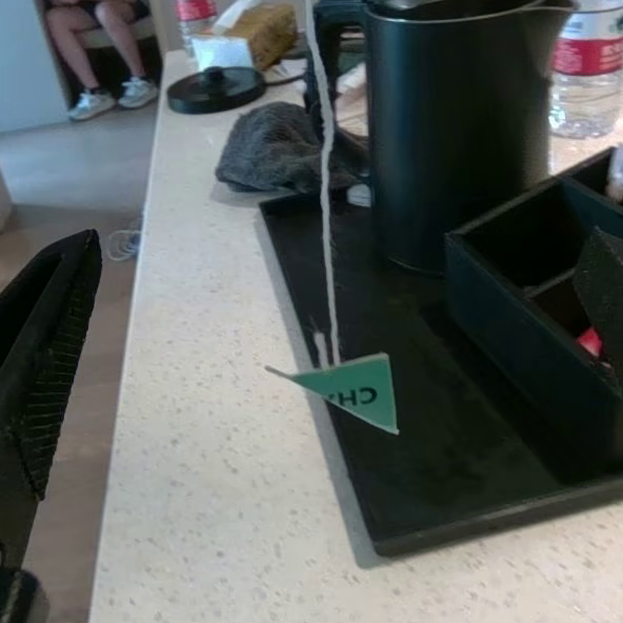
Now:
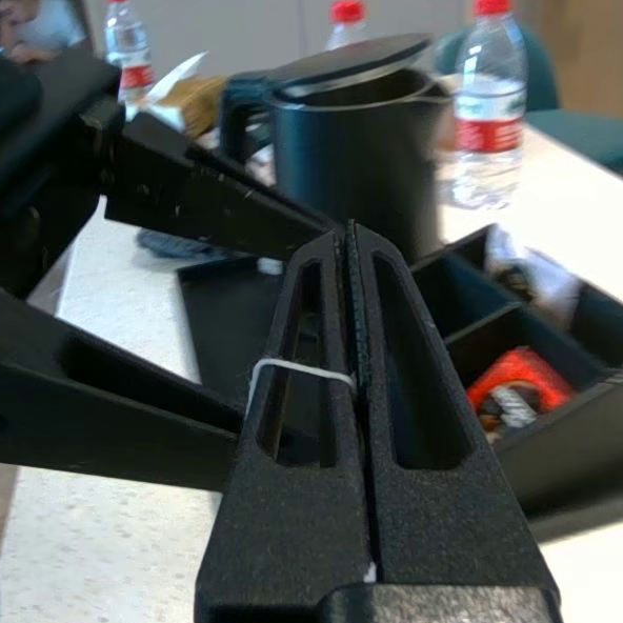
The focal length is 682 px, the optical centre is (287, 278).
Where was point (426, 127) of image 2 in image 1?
[545, 40]
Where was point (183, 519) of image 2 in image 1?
[292, 455]
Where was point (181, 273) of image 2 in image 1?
[264, 206]
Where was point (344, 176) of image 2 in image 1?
[452, 96]
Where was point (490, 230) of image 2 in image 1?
[615, 153]
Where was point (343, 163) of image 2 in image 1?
[452, 82]
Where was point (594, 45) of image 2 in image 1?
out of view
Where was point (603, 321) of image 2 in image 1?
out of view
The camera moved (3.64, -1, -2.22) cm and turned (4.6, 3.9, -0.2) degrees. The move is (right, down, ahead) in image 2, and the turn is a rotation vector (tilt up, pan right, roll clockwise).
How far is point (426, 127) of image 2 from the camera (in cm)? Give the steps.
Match in image 1: (545, 40)
Lens distortion: small
Without the rotation = (545, 40) rotated by (-4.6, -3.9, 0.2) degrees = (488, 105)
Parallax in x = 488 - 426 = 62 px
Pixels from centre = 488 - 287 = 201 px
Depth = (focal length · move right - pixels from centre · move ahead) / parallax = (682 · 3.64 - 201 · (-2.22)) / 62 = (2482.48 - (-446.22)) / 62 = 2928.7 / 62 = 47.2 cm
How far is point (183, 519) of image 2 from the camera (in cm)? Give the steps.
Match in image 1: (292, 455)
Lens distortion: small
Without the rotation = (292, 455) rotated by (-4.6, -3.9, 0.2) degrees = (244, 515)
Parallax in x = 244 - 183 = 61 px
Pixels from centre = 244 - 287 = -43 px
Depth = (focal length · move right - pixels from centre · move ahead) / parallax = (682 · 3.64 - (-43) · (-2.22)) / 61 = (2482.48 - 95.46) / 61 = 2387.02 / 61 = 39.1 cm
